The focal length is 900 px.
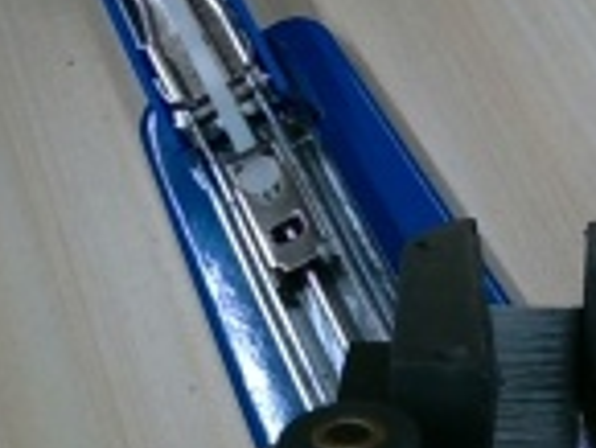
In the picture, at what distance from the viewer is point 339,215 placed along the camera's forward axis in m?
0.165

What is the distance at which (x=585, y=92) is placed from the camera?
0.184 m

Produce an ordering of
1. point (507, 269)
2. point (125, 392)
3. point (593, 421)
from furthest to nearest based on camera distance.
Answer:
point (125, 392), point (507, 269), point (593, 421)

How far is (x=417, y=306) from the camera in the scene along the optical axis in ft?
0.281

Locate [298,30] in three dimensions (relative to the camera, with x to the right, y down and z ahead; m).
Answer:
(0.001, -0.042, 0.199)

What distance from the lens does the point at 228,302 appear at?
0.179 m

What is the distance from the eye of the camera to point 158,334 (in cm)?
20.2

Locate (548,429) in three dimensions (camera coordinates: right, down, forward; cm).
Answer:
(2.7, 2.2, 9.4)

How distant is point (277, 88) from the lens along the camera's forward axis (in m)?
0.173

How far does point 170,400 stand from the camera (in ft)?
0.643

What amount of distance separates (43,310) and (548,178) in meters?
0.117

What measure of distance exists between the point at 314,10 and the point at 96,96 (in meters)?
0.057

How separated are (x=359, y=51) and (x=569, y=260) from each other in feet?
0.227

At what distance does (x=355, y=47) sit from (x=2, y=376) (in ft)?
0.355

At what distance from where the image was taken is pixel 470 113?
0.630 ft

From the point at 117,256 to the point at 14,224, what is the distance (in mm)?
29

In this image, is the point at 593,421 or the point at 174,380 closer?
the point at 593,421

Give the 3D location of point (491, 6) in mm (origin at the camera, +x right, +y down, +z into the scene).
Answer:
(44, -49, 198)

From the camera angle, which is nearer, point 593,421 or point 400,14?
point 593,421

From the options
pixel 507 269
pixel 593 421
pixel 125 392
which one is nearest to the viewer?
pixel 593 421

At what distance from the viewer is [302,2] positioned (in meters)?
0.215

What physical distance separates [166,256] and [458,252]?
12.0 cm
